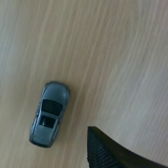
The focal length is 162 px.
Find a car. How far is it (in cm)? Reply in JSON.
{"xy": [50, 114], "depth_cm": 15.6}
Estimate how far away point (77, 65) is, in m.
0.168
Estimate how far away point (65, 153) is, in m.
0.183
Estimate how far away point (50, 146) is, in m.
0.165
